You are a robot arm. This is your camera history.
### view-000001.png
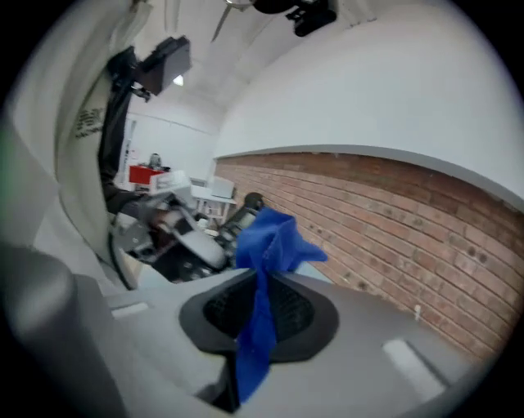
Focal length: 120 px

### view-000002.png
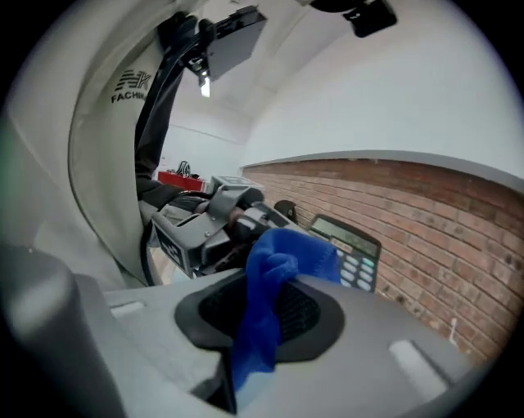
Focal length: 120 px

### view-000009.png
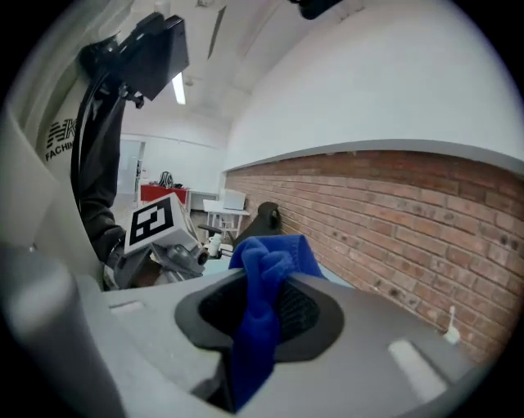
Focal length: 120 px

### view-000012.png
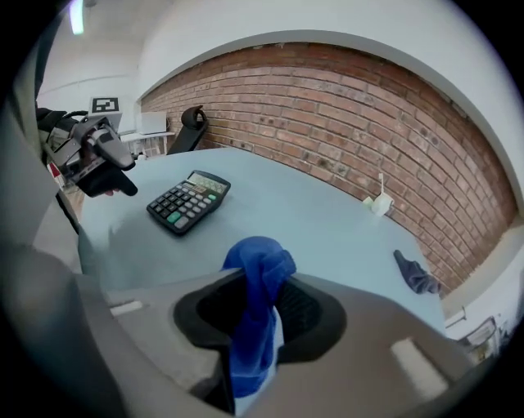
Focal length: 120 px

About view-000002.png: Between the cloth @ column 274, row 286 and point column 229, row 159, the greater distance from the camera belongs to point column 229, row 159.
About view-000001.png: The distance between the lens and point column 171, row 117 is 256.6 centimeters.
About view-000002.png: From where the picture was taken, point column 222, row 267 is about 12.9 centimeters away.
